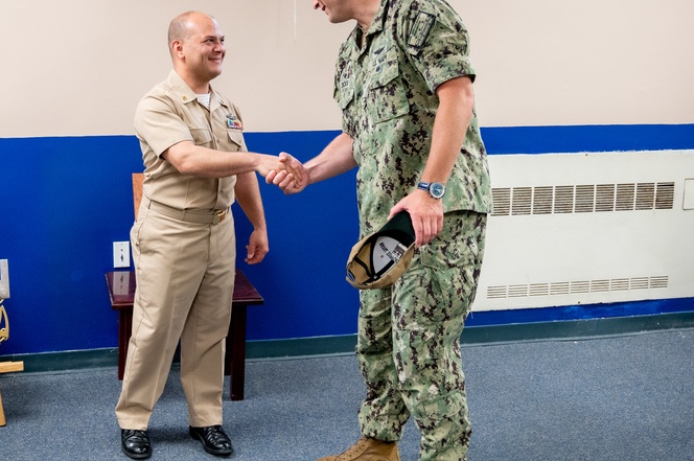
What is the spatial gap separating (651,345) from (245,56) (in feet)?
7.52

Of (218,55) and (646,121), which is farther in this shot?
(646,121)

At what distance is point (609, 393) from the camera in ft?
11.7

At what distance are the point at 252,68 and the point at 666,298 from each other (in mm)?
2309

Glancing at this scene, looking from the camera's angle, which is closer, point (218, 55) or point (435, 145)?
point (435, 145)

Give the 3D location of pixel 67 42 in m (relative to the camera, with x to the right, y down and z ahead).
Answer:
(-1.13, -0.76, 3.40)

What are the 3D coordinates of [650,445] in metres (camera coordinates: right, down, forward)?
(1.05, 0.74, 3.11)

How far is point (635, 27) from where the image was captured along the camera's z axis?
13.5ft

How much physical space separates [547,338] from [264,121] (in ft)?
5.56

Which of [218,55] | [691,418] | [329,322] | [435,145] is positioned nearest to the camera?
[435,145]

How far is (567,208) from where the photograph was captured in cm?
410

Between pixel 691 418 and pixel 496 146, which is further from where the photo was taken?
pixel 496 146

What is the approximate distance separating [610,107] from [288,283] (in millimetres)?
1740

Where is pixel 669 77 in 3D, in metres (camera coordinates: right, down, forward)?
(1.54, -0.73, 4.20)

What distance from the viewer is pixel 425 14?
221cm

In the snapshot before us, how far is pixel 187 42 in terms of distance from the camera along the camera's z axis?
2766 millimetres

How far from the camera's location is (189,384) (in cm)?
300

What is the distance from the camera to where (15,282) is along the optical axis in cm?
351

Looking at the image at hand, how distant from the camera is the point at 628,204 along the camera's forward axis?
419 centimetres

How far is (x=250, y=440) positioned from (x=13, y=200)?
54.6 inches

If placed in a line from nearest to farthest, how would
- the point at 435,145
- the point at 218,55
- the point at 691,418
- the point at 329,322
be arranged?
the point at 435,145, the point at 218,55, the point at 691,418, the point at 329,322

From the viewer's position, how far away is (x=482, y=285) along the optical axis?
4.06 metres

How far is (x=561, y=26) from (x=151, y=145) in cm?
217
